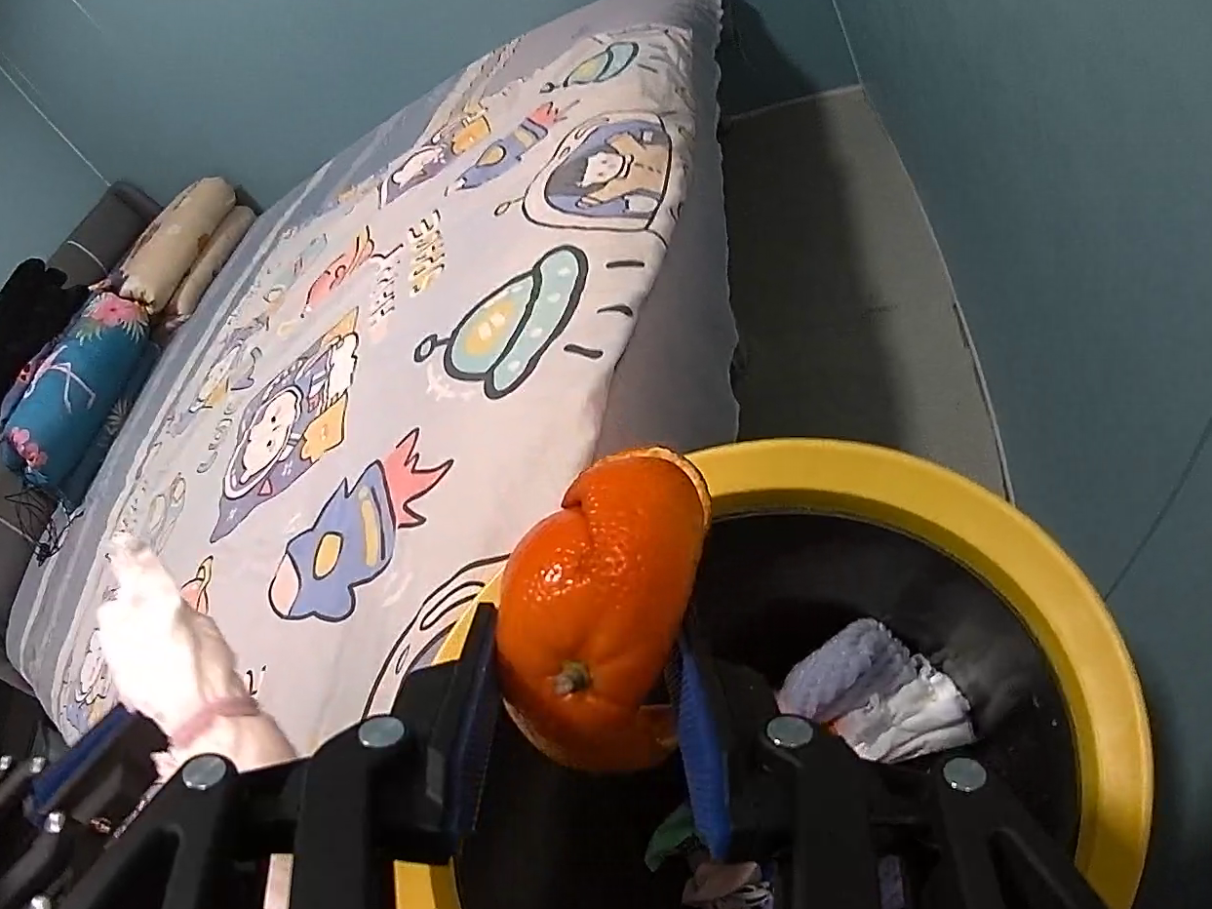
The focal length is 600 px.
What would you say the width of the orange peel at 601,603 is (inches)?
1.4 inches.
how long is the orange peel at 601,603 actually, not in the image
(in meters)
0.063 meters.
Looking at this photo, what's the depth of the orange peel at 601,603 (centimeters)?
9.9 centimeters.
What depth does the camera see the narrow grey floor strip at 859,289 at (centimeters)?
92.0 centimeters.
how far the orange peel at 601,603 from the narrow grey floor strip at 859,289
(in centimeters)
99.7 centimeters.
